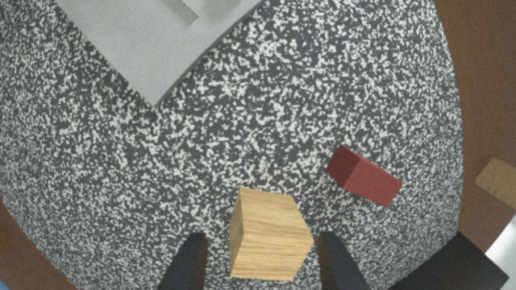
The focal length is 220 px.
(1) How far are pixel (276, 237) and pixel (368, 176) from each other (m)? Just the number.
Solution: 0.100
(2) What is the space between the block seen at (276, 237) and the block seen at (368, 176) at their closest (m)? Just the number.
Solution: 0.045
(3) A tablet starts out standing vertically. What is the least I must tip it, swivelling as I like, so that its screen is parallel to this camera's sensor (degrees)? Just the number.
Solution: 71
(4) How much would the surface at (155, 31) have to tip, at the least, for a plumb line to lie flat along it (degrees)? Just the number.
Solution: 90
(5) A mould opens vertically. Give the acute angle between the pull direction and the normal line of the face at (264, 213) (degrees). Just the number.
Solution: 90
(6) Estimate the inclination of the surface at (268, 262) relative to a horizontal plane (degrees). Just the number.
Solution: 0
